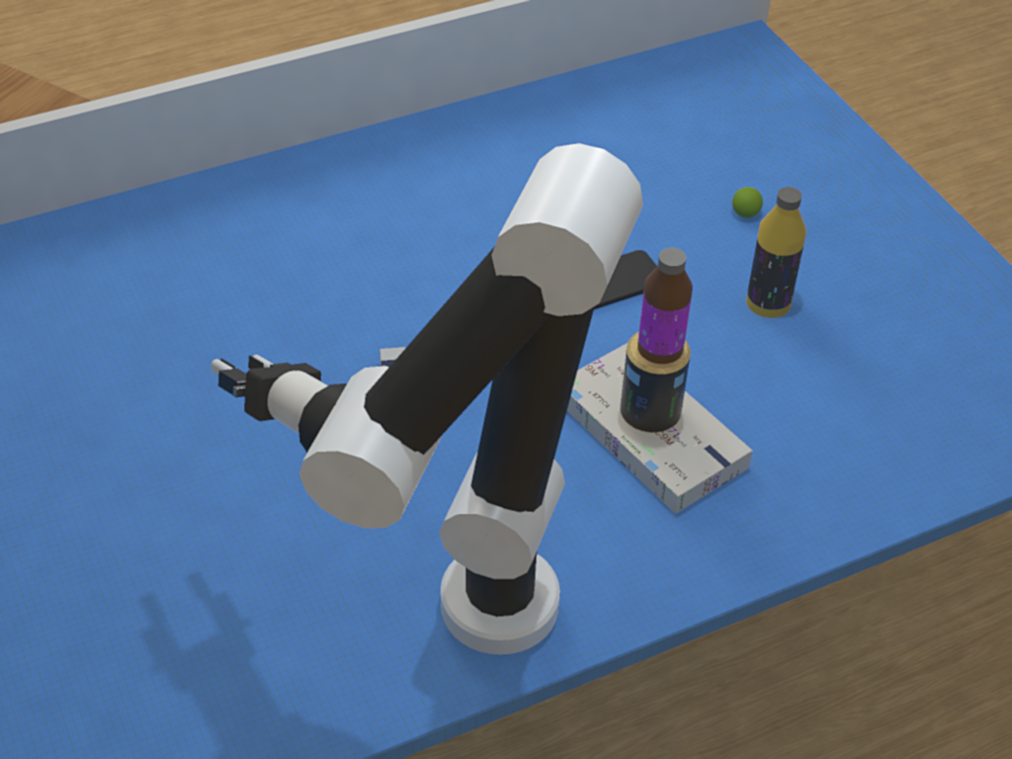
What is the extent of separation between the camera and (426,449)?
4.573 ft

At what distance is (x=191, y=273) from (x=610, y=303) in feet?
1.827

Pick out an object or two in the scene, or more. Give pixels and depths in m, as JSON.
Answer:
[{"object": "box", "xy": [660, 456], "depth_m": 1.863}]

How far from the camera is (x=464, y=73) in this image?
235.0 cm

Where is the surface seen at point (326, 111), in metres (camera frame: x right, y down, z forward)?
(-0.258, -0.386, 2.282)

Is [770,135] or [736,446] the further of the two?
[770,135]

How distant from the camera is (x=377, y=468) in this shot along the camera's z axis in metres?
1.349

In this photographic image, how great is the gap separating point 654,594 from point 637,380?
246 mm

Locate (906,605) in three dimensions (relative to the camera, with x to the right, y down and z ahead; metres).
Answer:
(0.646, 0.364, 2.558)

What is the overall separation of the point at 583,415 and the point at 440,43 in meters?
0.671

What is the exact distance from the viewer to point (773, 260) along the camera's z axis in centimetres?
200.3

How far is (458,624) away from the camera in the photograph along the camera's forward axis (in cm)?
169.5

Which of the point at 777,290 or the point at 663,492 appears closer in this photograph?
the point at 663,492

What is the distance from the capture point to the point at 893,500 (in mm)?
1867

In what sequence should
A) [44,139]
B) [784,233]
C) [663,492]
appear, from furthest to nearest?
[44,139]
[784,233]
[663,492]

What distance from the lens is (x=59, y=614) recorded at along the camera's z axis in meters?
1.729

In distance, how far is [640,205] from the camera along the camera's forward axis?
134.8 centimetres

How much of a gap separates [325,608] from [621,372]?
478mm
